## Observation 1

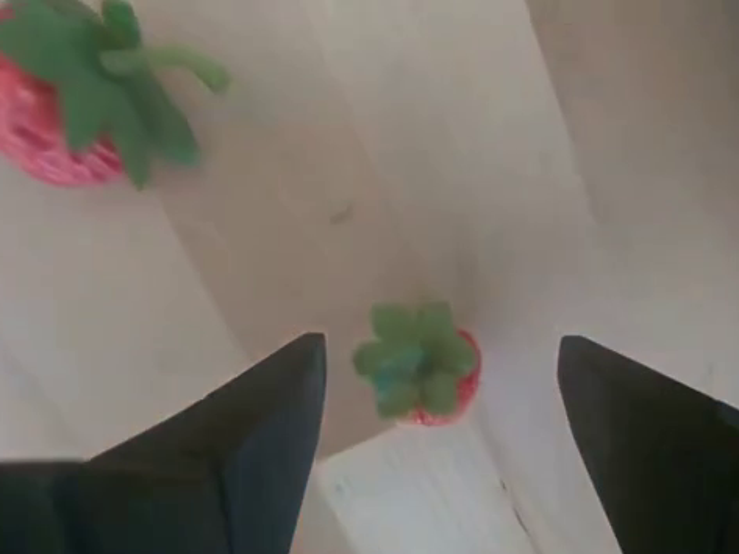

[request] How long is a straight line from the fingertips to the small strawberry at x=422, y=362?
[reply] 0.4 inches
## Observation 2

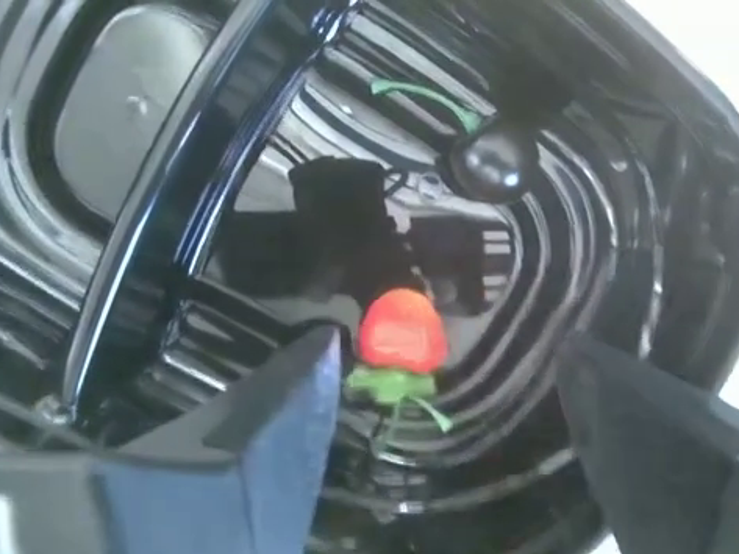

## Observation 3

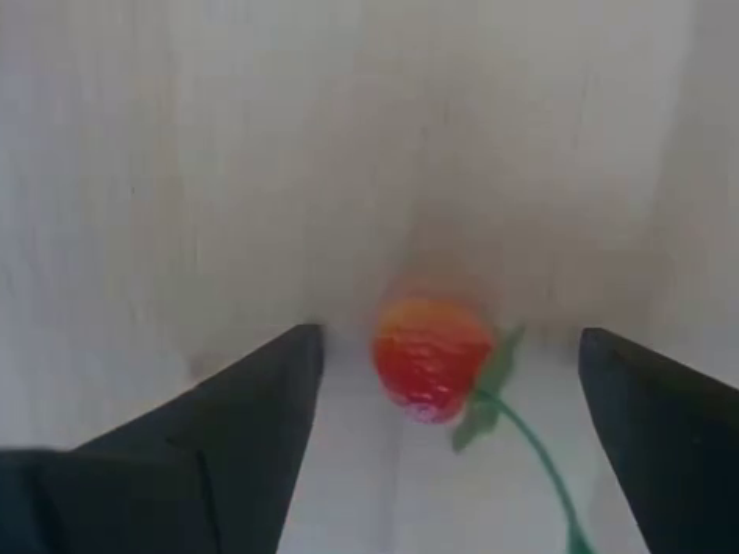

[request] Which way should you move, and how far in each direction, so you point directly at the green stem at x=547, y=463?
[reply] 0.9 inches to the right, 1.0 inches down
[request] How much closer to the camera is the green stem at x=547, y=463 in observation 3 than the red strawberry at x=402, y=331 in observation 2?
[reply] 1.2 inches
